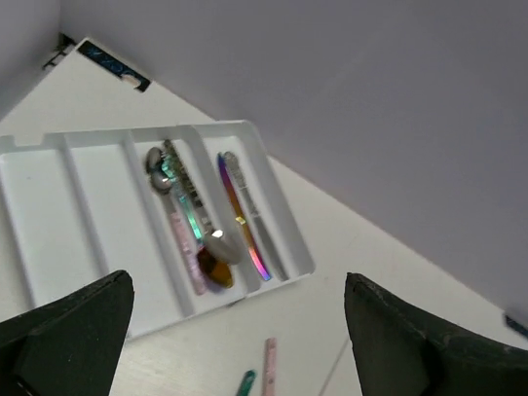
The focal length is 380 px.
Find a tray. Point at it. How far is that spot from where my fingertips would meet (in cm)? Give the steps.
Where the fingertips would meet: pixel (237, 280), depth ≈ 14.9 cm
Tray: pixel (88, 216), depth ≈ 45.9 cm
Ahead = object depth - fingertip depth = 45.9 - 14.9 = 31.0 cm
Right of the fingertips ≈ -19.1 cm
Down from the fingertips ≈ -4.2 cm
Straight-line distance = sqrt(ahead^2 + right^2 + down^2) = sqrt(31.0^2 + (-19.1)^2 + (-4.2)^2) = 36.7 cm
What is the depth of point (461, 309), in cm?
77.0
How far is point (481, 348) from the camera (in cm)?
7.4
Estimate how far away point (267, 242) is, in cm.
58.4
